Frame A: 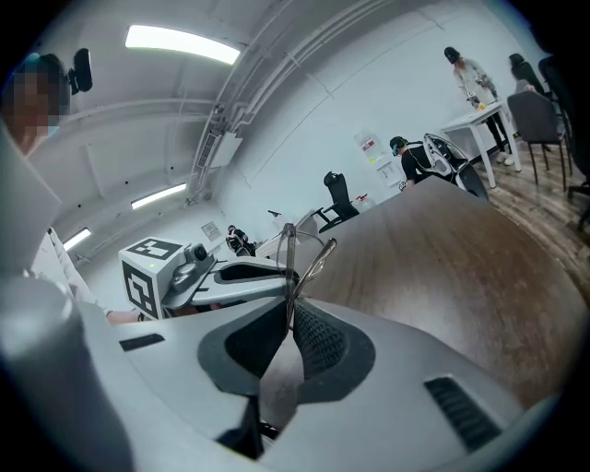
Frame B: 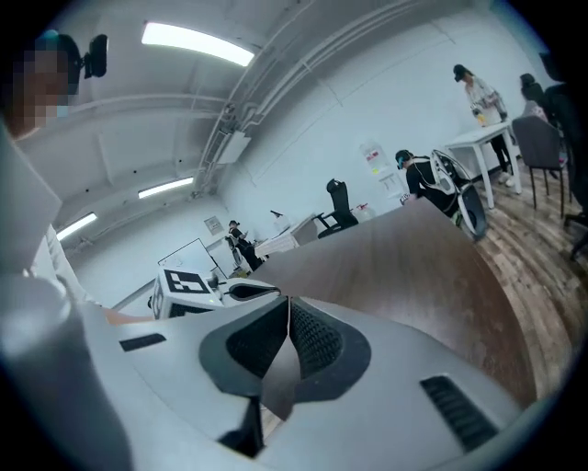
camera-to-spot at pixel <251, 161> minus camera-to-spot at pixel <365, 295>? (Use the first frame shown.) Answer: 9 feet
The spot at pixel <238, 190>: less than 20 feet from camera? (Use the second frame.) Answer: Yes
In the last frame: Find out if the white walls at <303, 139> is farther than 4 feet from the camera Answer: Yes
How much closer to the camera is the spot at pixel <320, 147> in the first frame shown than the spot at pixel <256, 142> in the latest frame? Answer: 2 feet
